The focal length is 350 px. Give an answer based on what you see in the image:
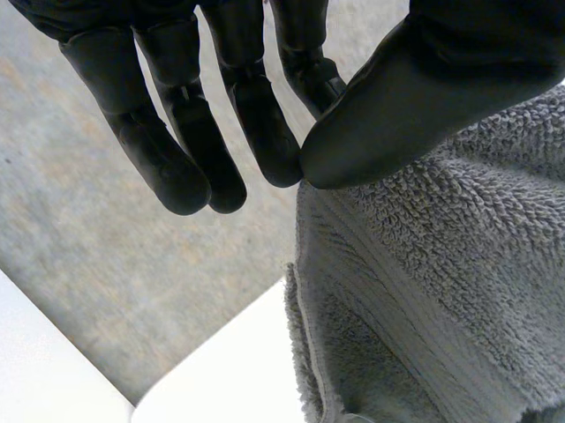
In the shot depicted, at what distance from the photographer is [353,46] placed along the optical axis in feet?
2.309

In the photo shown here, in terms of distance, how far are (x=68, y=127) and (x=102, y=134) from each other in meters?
0.056

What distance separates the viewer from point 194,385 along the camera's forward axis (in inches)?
21.66

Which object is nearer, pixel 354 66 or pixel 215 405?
pixel 215 405

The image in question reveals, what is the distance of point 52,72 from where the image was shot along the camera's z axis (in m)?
0.582

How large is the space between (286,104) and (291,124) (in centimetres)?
4.0

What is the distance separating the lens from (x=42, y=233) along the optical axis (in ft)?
1.964

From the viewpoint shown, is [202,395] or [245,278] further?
[245,278]

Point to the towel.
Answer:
(441, 300)

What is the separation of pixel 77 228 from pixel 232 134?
0.326 m

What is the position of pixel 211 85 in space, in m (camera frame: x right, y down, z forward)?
(-0.135, -0.243, 0.647)

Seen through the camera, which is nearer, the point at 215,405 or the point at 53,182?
the point at 215,405

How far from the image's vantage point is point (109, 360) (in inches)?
24.95

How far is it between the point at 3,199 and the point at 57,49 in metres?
0.271

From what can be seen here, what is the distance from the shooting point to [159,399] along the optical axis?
587 millimetres

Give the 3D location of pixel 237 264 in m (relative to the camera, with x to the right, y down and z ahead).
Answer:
(-0.088, 0.098, 0.674)

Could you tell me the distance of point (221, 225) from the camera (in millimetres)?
664

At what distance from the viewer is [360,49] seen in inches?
27.87
